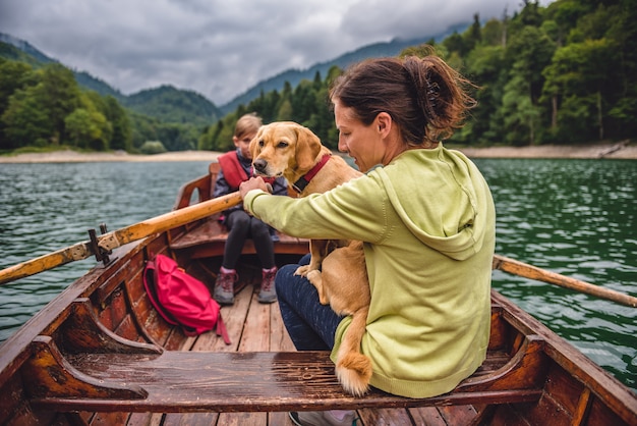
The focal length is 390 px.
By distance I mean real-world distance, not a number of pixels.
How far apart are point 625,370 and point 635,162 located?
120ft

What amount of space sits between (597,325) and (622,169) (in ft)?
90.8

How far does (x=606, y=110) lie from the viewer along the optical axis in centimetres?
4484

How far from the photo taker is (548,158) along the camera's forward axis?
143ft

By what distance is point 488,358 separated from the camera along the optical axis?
2.30m

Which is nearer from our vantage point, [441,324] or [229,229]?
[441,324]

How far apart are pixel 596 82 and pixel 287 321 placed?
2293 inches

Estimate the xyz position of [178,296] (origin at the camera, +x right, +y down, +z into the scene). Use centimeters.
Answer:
(-142, 84, 395)

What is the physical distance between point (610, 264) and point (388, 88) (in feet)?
27.9

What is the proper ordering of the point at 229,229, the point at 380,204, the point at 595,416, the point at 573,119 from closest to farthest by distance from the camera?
the point at 380,204 < the point at 595,416 < the point at 229,229 < the point at 573,119

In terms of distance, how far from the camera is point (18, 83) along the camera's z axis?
74562 millimetres

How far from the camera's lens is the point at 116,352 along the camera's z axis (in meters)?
2.32

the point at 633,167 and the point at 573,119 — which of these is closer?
the point at 633,167

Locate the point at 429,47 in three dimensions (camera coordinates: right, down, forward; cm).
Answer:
(58, -86, 202)

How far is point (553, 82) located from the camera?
4959cm

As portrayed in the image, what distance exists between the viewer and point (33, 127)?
6731 centimetres

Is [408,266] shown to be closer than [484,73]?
Yes

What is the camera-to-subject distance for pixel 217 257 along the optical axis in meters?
5.63

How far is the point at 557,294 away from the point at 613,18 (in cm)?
5795

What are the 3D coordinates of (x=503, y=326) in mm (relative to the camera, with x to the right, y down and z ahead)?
(1211, 744, 2557)

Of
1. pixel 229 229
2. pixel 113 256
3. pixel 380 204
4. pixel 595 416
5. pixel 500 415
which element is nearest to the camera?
pixel 380 204

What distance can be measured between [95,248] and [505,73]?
68.8 m

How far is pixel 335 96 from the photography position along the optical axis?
1.79m
